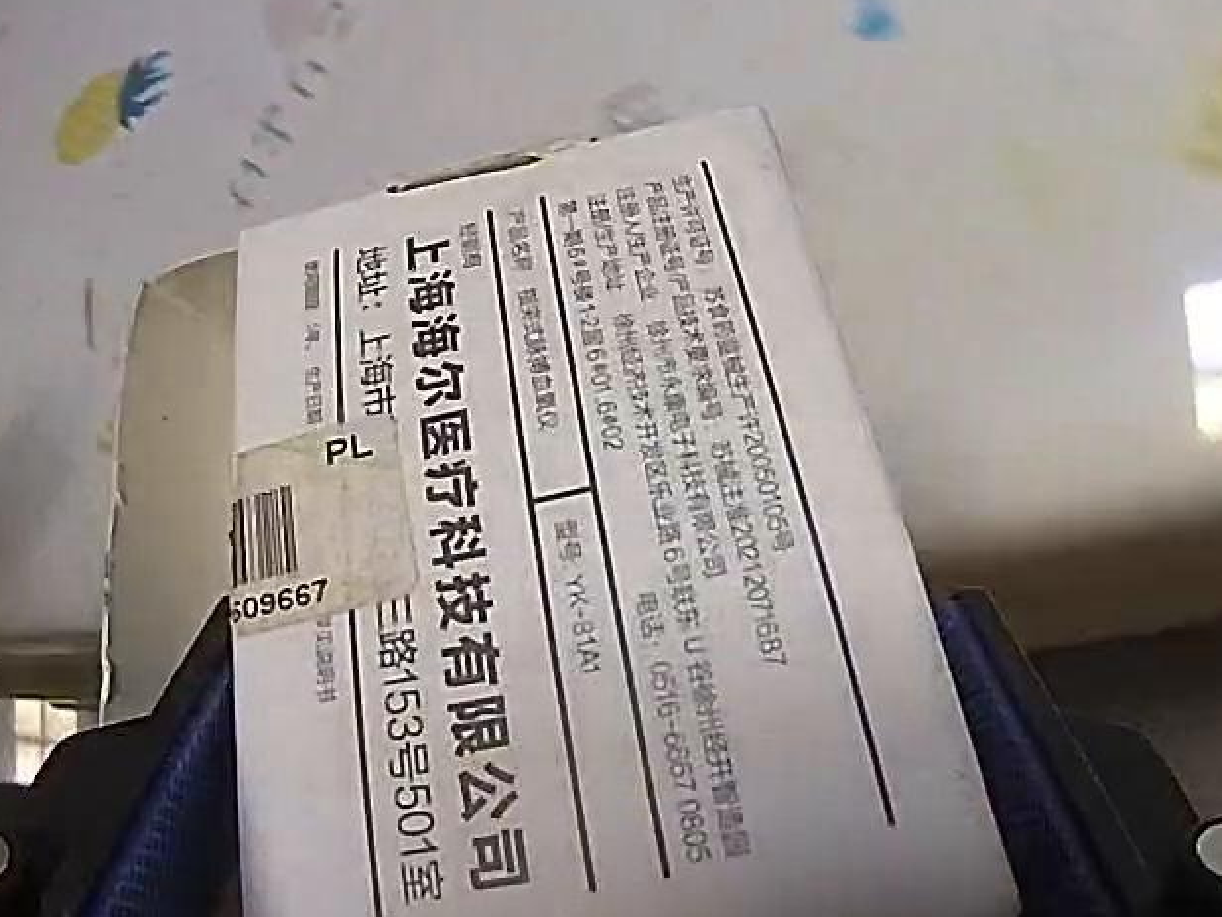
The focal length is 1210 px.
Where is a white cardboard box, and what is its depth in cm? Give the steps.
Location: (586, 572)
Opposite edges: (236, 692), (905, 533)
Apparent size = sqrt((905 - 236)**2 + (692 - 533)**2) = 688 px
True size ~ 5.8 cm
Depth = focal length * true size / apparent size = 1210 * 5.8 / 688 = 10.2 cm
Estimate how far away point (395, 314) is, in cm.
12.1
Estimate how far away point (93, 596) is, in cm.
31.0
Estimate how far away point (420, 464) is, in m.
0.108
